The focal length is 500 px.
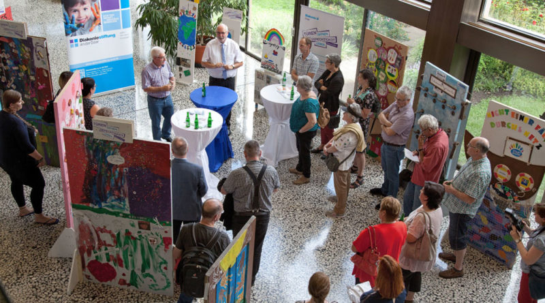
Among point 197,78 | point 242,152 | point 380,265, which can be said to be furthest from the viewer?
point 197,78

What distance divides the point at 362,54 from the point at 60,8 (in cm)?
1078

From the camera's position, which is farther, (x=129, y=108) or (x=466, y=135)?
(x=129, y=108)

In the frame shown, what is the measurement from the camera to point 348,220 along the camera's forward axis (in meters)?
6.43

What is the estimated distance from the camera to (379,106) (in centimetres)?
694

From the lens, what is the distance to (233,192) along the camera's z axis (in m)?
4.82

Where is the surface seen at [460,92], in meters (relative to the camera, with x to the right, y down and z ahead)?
(2.17, -0.68, 5.76)

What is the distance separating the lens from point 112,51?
9.19 metres

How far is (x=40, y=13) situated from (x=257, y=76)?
8581 mm

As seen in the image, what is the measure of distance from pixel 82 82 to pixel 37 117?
1.11m

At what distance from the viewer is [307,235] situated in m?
6.10

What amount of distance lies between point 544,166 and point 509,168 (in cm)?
36

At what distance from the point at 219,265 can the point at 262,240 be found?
1.58 meters

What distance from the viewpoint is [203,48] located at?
11.0m

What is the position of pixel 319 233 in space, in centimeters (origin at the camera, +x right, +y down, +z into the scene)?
(58, 102, 614)

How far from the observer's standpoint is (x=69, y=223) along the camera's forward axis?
5406 mm

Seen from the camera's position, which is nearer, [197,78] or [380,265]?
[380,265]

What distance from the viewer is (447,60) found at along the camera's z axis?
6.86m

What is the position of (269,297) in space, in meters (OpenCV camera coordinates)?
(-0.03, 1.52, 5.16)

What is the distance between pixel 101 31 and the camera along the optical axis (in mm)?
8898

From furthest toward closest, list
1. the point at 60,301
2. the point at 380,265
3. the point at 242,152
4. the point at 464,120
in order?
the point at 242,152 → the point at 464,120 → the point at 60,301 → the point at 380,265

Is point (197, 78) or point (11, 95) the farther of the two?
point (197, 78)

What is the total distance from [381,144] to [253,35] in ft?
16.9
